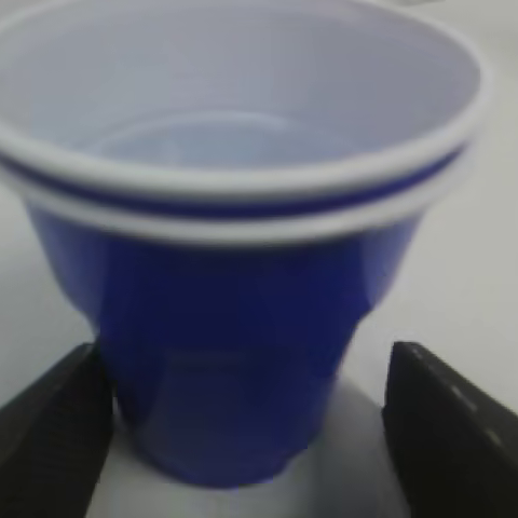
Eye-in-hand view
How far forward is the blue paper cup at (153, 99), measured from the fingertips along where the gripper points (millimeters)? ~12 mm
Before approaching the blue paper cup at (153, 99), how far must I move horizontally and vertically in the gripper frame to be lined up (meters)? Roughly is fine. 0.02 m left, then 0.06 m up
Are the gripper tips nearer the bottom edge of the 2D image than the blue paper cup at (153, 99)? yes
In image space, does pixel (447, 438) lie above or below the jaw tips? below
